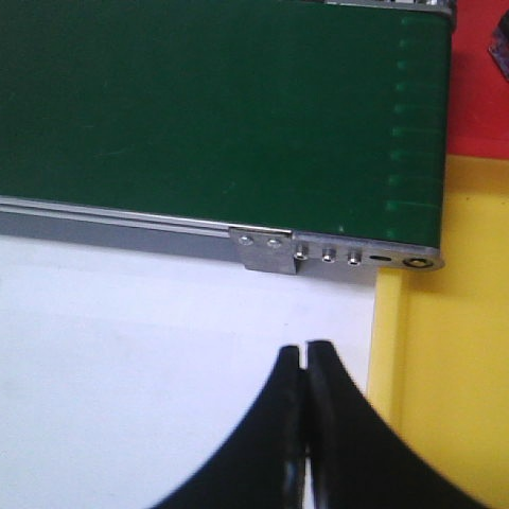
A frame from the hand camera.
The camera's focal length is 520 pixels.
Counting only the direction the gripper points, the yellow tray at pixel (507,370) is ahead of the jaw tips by 16 centimeters.
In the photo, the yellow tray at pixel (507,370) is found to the right of the gripper.
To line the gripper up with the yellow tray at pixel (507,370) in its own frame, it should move 12 centimeters right and 11 centimeters down.
